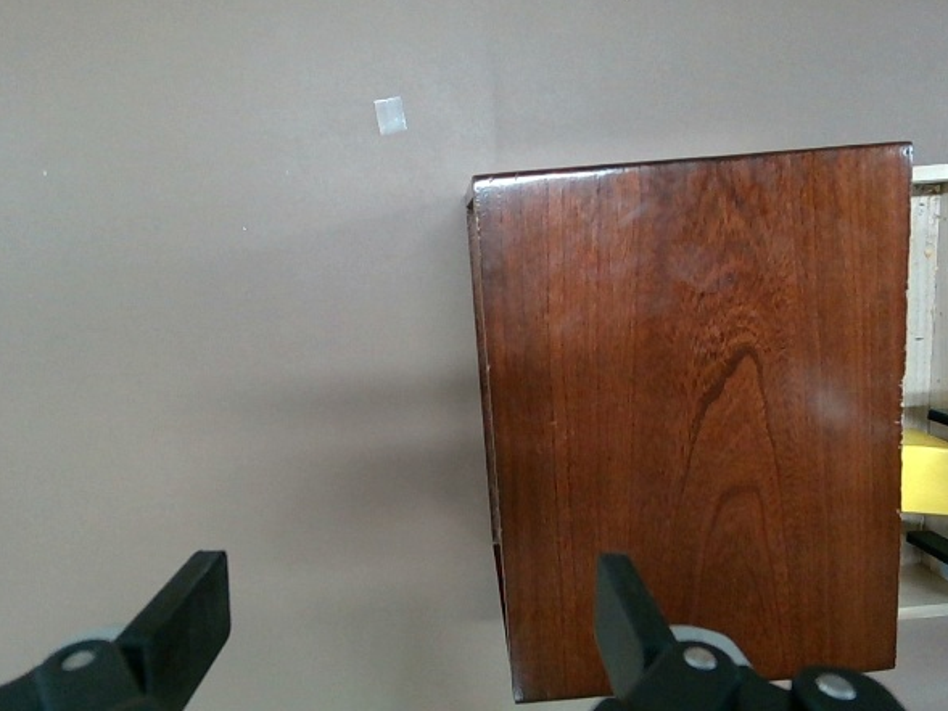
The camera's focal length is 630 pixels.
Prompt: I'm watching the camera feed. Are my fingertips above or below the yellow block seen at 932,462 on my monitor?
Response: below

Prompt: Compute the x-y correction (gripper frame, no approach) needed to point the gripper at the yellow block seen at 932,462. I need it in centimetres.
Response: right: 34.2 centimetres; down: 5.1 centimetres

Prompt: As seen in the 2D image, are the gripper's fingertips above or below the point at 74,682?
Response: above

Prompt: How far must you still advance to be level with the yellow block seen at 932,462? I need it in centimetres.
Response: 26.0 centimetres

